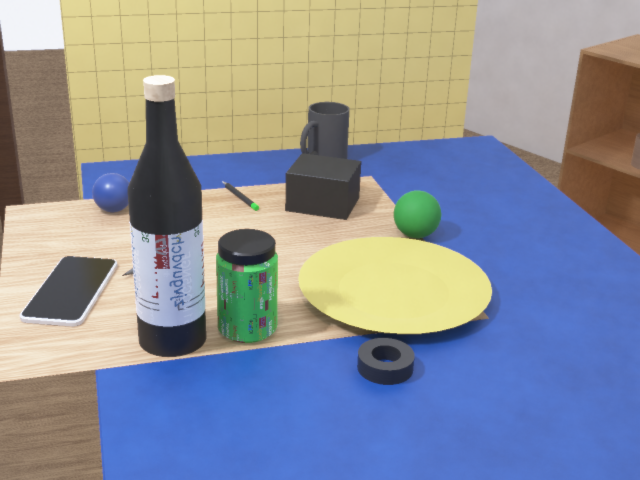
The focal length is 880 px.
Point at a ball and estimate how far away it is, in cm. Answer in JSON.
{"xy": [417, 214], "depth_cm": 120.1}
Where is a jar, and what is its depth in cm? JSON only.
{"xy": [247, 285], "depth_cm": 95.5}
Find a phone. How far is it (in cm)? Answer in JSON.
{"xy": [69, 291], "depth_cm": 106.8}
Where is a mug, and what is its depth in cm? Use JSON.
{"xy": [326, 130], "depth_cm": 143.0}
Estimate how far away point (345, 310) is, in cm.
104.5
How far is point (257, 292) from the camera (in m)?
0.962
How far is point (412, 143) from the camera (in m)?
1.576
